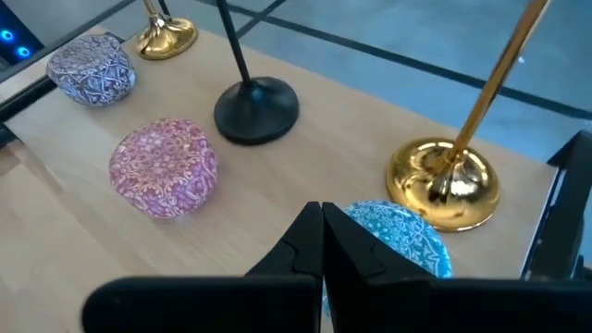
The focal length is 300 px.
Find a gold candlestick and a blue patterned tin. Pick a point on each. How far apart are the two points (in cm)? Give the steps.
Gold candlestick: pixel (167, 37), depth ≈ 30.3 cm
Blue patterned tin: pixel (91, 73), depth ≈ 24.1 cm
Difference across the image ≈ 6.6 cm
Depth difference = 30.3 - 24.1 = 6.2 cm
Distance = √(difference across the image² + depth difference²) = √(6.6² + 6.2²) = 9.1 cm
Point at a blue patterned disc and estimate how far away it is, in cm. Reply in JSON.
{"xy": [391, 222], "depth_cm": 14.6}
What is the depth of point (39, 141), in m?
0.258
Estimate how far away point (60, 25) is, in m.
2.331
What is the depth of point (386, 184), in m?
0.198
